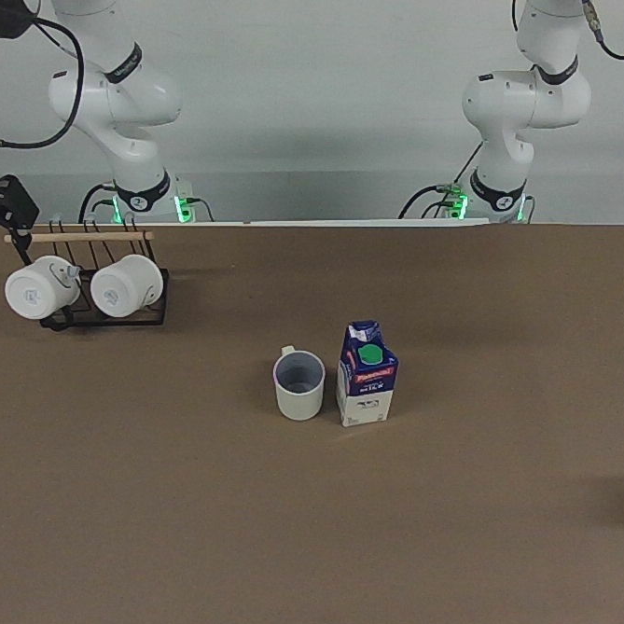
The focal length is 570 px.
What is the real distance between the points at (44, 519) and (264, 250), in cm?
64.2
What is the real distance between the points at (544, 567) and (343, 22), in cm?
136.8
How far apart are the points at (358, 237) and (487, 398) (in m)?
0.449
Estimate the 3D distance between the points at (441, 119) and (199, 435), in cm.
129.0
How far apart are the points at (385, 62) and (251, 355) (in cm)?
101.8
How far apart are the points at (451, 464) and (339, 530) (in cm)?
21.3
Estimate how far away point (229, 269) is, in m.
1.172
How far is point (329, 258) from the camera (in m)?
1.198
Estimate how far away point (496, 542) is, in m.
0.860
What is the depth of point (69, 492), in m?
0.891
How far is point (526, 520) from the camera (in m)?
0.881
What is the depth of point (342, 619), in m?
0.791
